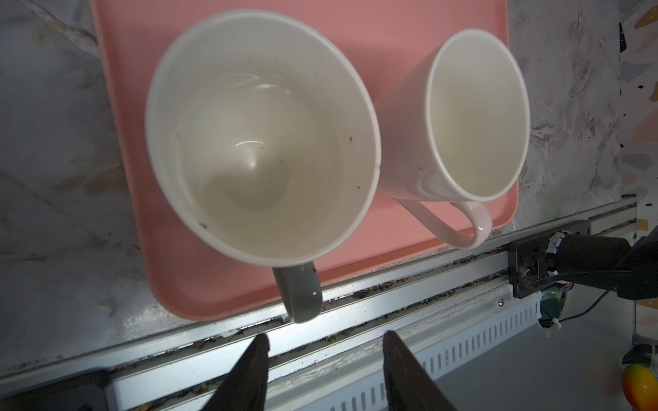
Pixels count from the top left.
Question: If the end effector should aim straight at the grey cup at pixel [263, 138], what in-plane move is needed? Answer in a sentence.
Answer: You point straight at the grey cup at pixel [263, 138] after moving 4.1 cm left and 6.1 cm up.

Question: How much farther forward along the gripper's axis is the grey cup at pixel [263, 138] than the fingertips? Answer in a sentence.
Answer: The along-axis distance from the fingertips to the grey cup at pixel [263, 138] works out to 9.3 cm.

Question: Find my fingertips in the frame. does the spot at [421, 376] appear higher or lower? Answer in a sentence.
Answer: In the frame, the spot at [421, 376] appears lower than the fingertips.

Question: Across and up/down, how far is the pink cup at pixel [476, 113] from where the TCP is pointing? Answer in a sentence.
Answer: Getting the TCP in line with the pink cup at pixel [476, 113] takes 10.0 cm right and 7.4 cm up.

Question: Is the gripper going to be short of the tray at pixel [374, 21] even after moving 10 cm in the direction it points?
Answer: Yep

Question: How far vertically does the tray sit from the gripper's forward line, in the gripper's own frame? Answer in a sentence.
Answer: From the hand camera's perspective, the tray is offset from the gripper centerline by 13.9 cm up.

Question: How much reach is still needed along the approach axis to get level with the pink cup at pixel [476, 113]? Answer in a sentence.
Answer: The gripper's remaining advance to be level with the pink cup at pixel [476, 113] is 10.2 cm.

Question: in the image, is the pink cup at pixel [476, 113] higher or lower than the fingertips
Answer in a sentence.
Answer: In the image, the pink cup at pixel [476, 113] appears higher than the fingertips.

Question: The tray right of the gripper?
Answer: Yep

